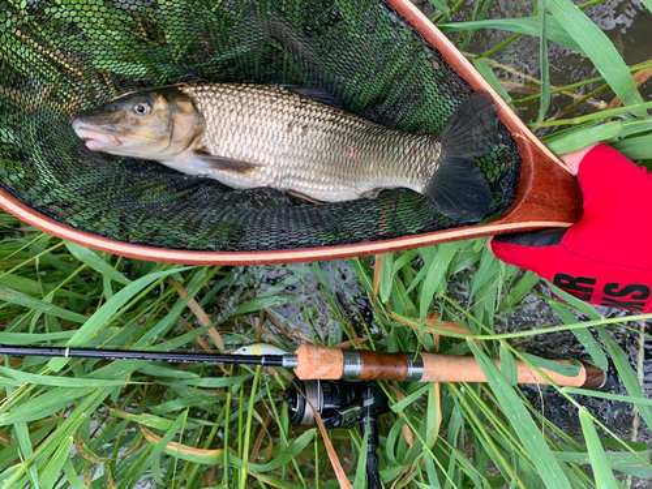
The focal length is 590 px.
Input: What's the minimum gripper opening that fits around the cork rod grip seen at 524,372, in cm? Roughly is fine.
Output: about 2 cm
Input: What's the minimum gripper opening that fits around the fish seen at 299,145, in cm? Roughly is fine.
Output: about 9 cm
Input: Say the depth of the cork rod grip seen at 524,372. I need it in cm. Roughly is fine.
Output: about 52 cm
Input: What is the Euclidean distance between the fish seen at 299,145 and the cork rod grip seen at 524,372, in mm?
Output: about 288 mm
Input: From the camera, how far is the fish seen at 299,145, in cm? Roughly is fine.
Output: about 55 cm
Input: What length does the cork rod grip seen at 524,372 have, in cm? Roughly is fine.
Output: about 16 cm
